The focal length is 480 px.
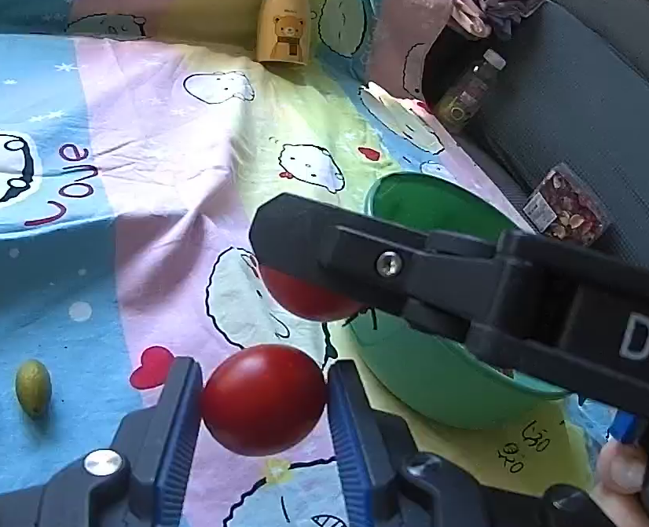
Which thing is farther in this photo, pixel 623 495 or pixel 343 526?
pixel 343 526

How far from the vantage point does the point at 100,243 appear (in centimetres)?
25.2

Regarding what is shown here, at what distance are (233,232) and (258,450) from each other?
0.223 metres

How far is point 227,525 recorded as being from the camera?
195mm

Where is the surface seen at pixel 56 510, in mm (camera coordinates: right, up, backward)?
(-40, -39, -59)

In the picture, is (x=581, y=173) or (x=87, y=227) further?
(x=581, y=173)

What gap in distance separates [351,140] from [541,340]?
487 mm

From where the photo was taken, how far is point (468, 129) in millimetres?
829

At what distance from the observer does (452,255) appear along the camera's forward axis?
84 mm

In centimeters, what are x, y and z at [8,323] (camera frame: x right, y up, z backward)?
(-16.2, -3.3, -20.9)

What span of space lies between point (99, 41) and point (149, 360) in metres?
0.375

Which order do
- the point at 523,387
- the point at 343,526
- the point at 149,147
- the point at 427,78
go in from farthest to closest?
the point at 427,78
the point at 149,147
the point at 523,387
the point at 343,526

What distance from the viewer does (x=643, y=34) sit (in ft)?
2.408

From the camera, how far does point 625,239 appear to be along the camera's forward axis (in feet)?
2.148

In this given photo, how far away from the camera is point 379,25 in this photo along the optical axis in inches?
27.56

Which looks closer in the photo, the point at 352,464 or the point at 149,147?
the point at 352,464

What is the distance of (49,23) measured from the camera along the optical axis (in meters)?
0.426

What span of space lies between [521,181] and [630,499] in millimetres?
760

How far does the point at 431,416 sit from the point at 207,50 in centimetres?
45.5

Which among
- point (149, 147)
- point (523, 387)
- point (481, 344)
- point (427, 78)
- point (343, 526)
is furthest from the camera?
point (427, 78)

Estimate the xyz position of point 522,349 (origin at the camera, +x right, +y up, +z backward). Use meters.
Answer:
(0.026, -0.011, -0.058)

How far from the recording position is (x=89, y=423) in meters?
0.201

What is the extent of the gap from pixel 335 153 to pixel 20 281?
333 millimetres
